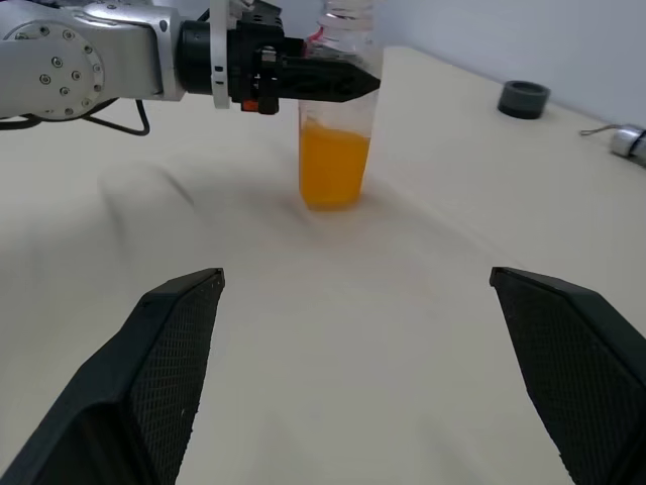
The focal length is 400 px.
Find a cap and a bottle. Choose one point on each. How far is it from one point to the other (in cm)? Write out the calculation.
Cap: at (523, 100), depth ≈ 56.7 cm
Bottle: at (335, 130), depth ≈ 32.0 cm
Gap across the image ≈ 30.2 cm
Depth gap = 56.7 - 32.0 = 24.7 cm
Straight-line distance = √(gap across the image² + depth gap²) = √(30.2² + 24.7²) = 39.0 cm
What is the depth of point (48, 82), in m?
0.249
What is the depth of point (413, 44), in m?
0.839
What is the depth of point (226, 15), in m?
0.270
